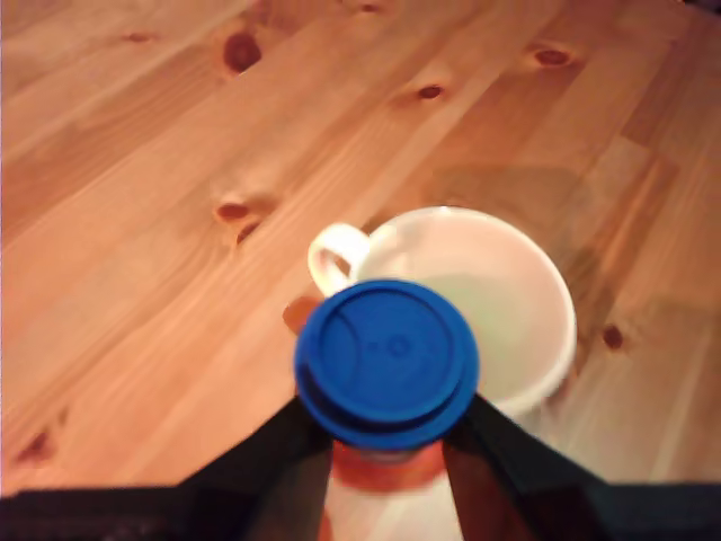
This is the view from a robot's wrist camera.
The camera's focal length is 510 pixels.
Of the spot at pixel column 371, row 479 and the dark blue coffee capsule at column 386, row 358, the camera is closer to the dark blue coffee capsule at column 386, row 358.
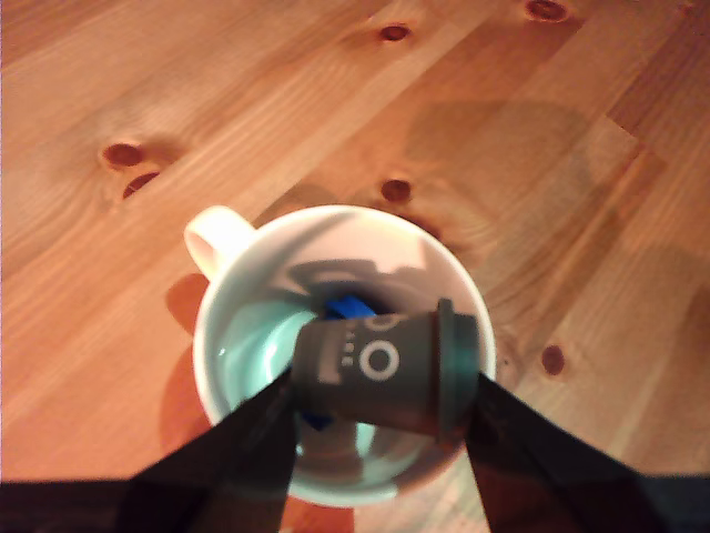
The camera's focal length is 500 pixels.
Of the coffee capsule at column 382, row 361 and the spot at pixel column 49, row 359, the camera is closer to the coffee capsule at column 382, row 361.
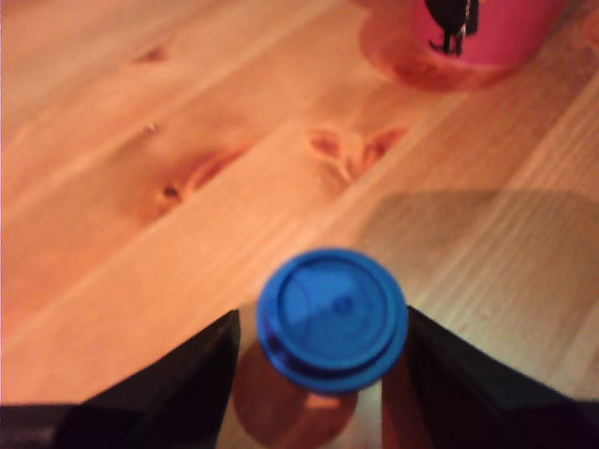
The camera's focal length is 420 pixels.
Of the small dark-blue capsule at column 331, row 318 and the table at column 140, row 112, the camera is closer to the small dark-blue capsule.
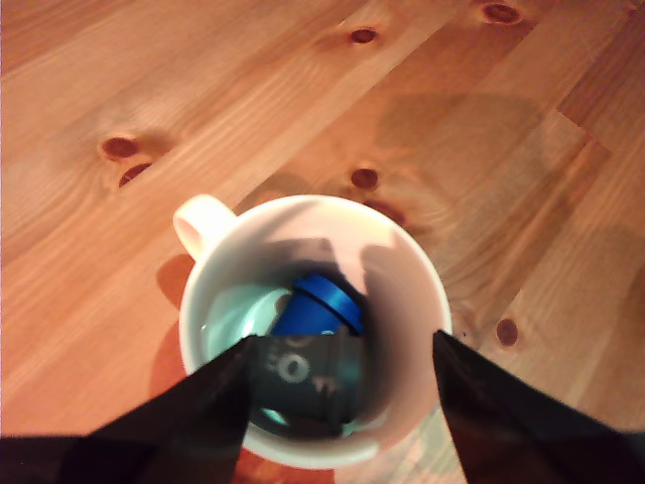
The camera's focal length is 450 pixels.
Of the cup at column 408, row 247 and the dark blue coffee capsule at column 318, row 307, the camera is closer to the cup.
